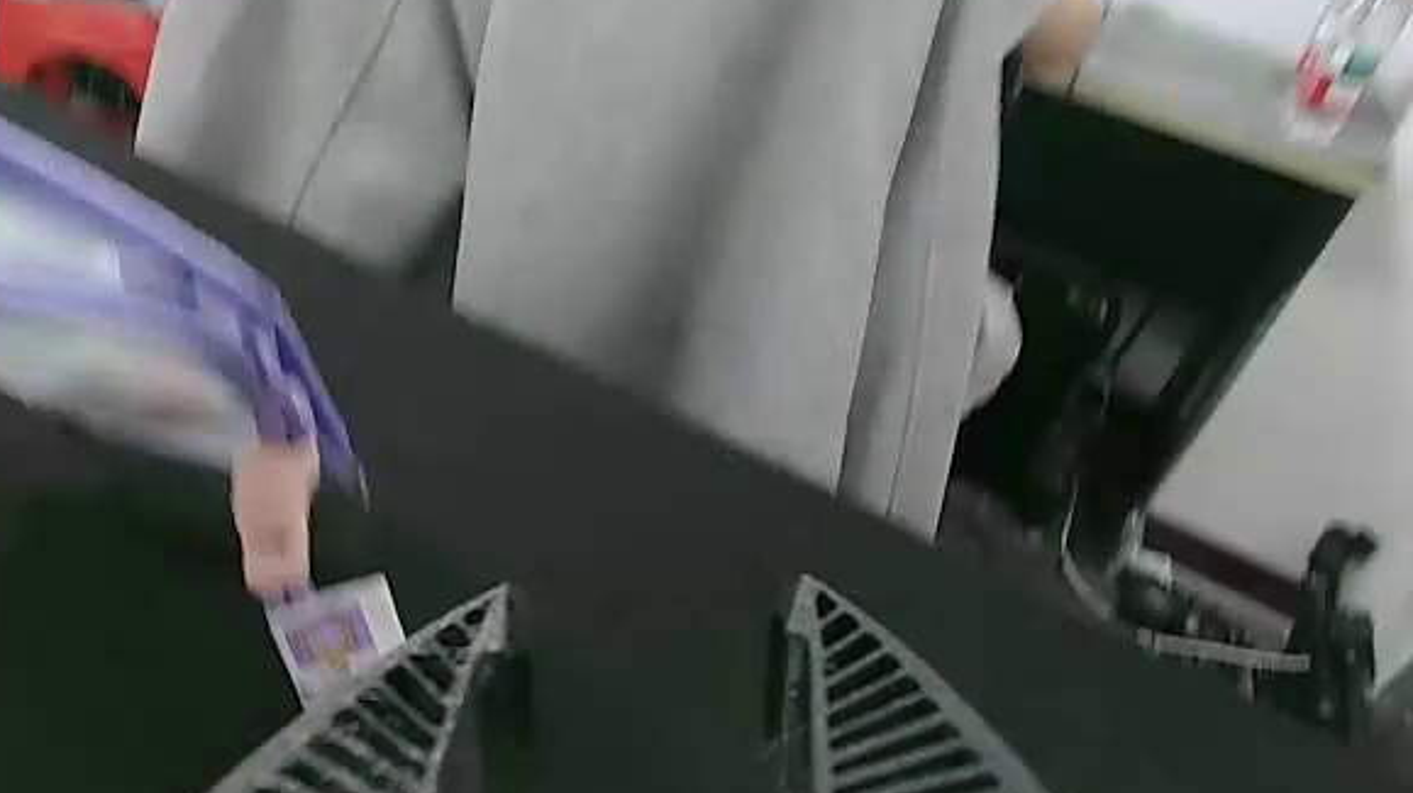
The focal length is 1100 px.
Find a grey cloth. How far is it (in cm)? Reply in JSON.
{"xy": [694, 74], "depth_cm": 69.1}
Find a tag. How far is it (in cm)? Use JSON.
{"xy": [335, 630], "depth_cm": 31.9}
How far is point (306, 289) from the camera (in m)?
0.523
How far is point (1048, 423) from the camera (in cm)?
174.0
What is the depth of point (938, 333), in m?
0.806
